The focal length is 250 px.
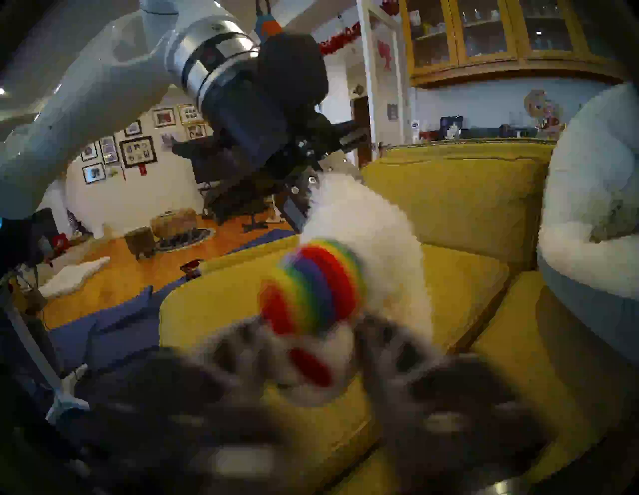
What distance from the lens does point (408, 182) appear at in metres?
0.769

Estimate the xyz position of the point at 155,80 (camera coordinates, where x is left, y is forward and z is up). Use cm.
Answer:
(15.2, 19.7, 15.7)

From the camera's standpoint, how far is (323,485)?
9.08 inches

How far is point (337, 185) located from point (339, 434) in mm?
269

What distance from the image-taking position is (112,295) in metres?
2.070

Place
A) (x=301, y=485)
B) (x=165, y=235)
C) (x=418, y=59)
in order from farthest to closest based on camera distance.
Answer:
(x=165, y=235) > (x=418, y=59) > (x=301, y=485)

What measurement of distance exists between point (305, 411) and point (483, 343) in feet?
0.881

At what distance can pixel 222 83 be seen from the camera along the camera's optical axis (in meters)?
0.157

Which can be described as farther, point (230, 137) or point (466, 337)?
point (466, 337)

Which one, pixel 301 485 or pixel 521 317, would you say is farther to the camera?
pixel 521 317

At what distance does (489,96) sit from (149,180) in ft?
16.922

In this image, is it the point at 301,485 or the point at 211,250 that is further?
the point at 211,250

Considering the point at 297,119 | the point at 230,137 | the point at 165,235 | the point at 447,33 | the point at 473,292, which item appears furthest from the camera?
the point at 165,235

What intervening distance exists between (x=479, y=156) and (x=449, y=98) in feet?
5.463

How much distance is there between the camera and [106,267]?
2.798m

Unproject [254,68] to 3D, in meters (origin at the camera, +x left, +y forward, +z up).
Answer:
(0.041, 0.151, 0.119)

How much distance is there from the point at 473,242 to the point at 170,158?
5.225 m

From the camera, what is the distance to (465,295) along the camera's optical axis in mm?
416

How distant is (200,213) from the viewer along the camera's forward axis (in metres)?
4.818

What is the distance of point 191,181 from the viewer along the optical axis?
184.62 inches

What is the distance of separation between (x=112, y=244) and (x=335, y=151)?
5.044m

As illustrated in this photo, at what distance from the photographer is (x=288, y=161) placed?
172 millimetres

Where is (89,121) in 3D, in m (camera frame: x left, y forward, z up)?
(0.229, 0.197, 0.126)
